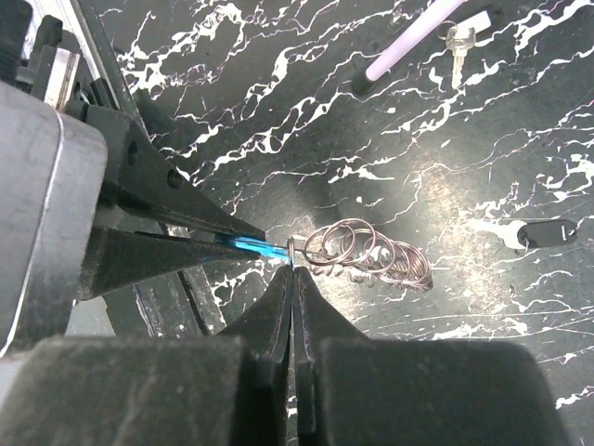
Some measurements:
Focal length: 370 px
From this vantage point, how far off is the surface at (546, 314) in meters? approximately 0.330m
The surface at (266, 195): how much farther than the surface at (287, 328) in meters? approximately 0.307m
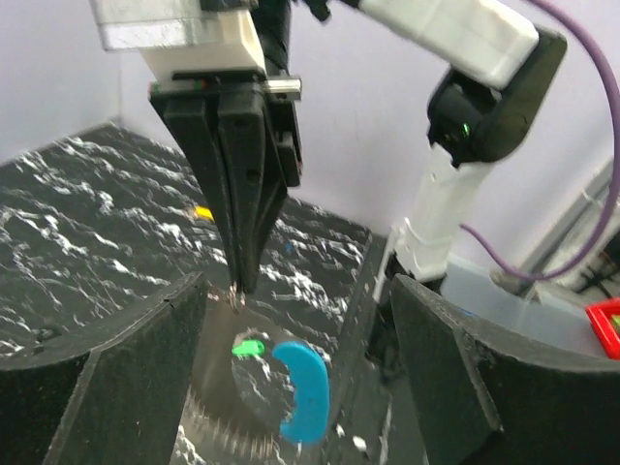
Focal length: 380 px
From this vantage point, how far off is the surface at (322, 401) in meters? approximately 0.259m
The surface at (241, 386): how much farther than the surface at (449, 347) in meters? approximately 0.405m
